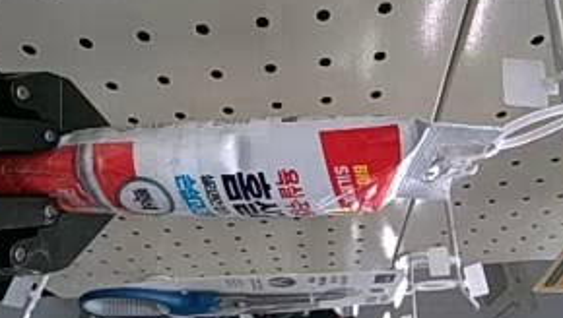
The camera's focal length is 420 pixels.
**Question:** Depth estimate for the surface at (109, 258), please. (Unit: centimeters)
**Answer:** Its depth is about 42.0 centimeters.

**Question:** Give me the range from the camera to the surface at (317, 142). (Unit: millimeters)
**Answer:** It's 104 millimeters away.

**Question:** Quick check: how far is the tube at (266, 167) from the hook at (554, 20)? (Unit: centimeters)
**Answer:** Estimated: 11.1 centimeters.

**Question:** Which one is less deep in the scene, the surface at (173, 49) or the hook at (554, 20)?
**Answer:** Looks like the hook at (554, 20).

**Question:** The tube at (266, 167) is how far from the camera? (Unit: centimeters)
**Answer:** 10.7 centimeters.

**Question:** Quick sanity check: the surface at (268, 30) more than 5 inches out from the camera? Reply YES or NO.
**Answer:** YES

